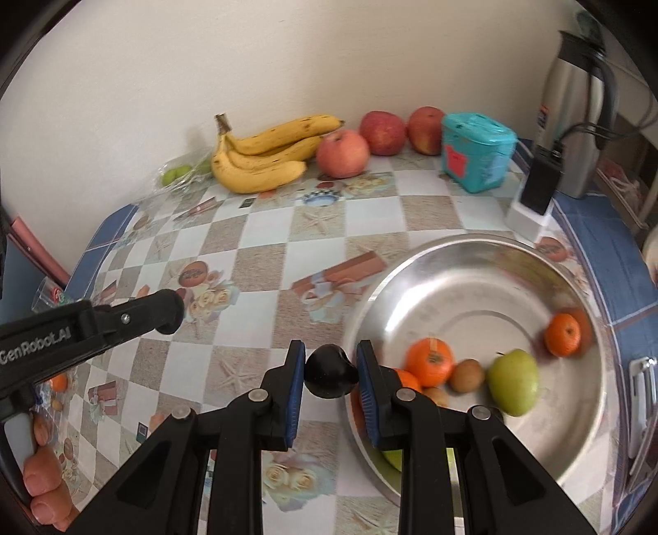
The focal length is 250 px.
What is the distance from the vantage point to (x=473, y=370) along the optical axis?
15.0 cm

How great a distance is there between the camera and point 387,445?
6.6cm

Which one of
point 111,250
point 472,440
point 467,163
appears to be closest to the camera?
point 472,440

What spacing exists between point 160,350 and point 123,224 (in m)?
0.443

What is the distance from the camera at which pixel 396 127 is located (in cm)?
30.8

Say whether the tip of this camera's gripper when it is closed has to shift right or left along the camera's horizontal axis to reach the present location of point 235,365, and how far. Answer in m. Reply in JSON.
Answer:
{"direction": "left", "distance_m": 0.087}

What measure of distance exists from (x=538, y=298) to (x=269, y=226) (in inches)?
12.30

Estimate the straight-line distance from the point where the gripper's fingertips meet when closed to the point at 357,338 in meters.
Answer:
0.053

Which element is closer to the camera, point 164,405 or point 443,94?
point 164,405

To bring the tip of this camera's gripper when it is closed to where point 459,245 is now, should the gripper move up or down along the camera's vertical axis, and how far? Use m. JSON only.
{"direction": "up", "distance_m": 0.069}

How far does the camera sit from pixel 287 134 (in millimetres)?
339

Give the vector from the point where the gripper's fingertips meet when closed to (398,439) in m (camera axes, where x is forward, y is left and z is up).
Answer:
(-0.063, -0.021, -0.012)

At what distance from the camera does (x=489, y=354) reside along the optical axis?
0.565 feet

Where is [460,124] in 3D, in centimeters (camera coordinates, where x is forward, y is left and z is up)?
(22.0, -15.4, 18.3)

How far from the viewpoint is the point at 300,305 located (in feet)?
0.774

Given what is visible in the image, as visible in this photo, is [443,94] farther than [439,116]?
Yes

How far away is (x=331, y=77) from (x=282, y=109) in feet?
0.348

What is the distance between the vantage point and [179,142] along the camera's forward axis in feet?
1.352

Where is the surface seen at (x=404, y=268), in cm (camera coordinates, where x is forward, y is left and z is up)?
(19.8, -6.3, 1.2)

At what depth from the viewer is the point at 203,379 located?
0.702ft

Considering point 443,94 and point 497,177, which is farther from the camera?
point 443,94

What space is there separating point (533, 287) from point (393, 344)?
149 mm

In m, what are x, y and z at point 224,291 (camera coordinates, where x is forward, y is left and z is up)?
(0.267, 0.116, -0.009)

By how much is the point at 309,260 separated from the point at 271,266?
43 millimetres

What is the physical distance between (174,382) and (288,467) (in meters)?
0.149

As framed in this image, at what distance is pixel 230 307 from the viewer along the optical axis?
0.253 m

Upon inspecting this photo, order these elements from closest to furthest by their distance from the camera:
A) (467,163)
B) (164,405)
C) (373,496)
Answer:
(373,496), (164,405), (467,163)
